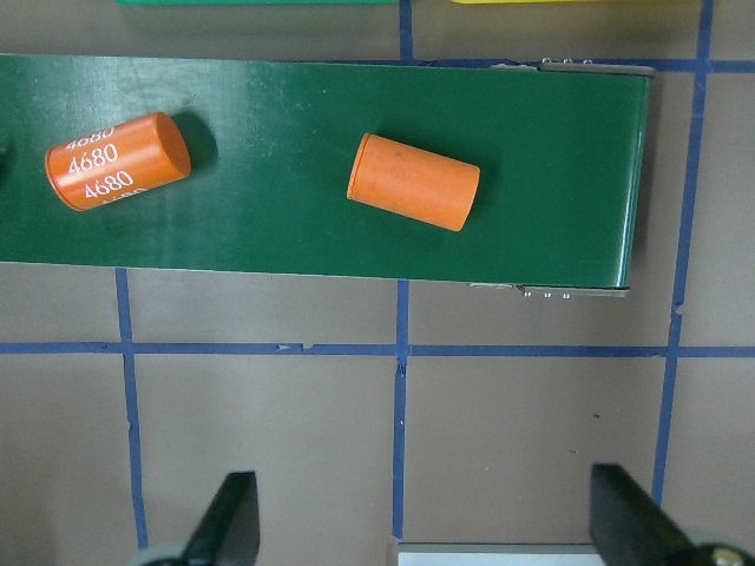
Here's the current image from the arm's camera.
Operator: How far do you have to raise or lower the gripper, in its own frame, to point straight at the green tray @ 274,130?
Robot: up: 14.0 cm
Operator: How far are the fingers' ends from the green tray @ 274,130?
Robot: 29.6 cm
